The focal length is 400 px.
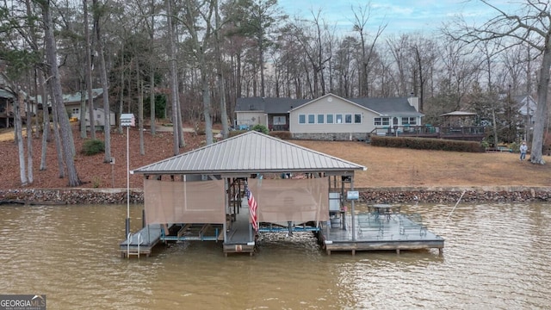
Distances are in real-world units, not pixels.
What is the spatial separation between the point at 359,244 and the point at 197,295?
5421 mm

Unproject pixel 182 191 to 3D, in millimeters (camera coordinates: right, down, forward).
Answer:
(-2936, 1161, 12547)

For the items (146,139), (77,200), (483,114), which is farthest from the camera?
(483,114)

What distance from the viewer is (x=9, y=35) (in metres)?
21.7

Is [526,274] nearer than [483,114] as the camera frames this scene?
Yes

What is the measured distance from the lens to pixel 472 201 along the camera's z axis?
71.6ft

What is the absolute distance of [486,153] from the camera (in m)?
31.9

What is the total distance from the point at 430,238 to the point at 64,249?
474 inches

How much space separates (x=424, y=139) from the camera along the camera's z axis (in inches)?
1315

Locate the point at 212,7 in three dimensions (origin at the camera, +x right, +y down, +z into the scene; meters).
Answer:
(-4.21, -9.83, 26.33)

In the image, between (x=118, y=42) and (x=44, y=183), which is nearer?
(x=44, y=183)

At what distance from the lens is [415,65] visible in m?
57.1

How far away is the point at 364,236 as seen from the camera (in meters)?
13.1

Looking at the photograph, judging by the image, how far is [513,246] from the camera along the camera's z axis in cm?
1325

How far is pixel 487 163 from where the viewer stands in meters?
28.3

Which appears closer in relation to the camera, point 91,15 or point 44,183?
point 44,183

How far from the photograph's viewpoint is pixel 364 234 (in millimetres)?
13328

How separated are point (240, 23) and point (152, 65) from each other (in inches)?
508

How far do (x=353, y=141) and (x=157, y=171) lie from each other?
2800 centimetres

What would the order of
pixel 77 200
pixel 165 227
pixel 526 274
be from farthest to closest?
pixel 77 200
pixel 165 227
pixel 526 274

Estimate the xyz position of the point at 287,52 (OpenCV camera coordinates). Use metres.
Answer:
(1.67, -13.68, 53.03)

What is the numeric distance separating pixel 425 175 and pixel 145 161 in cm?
1893

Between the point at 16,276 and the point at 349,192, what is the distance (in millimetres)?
9704
